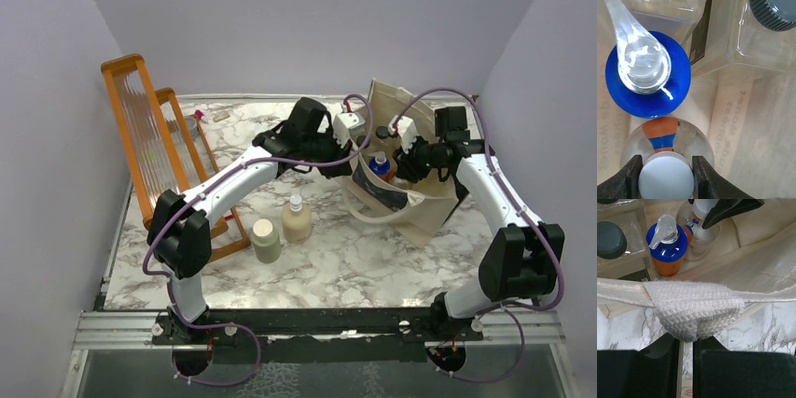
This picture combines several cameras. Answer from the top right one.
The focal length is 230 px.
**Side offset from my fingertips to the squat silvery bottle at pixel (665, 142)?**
left 0.3 cm

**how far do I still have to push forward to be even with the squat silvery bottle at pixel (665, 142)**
1.8 cm

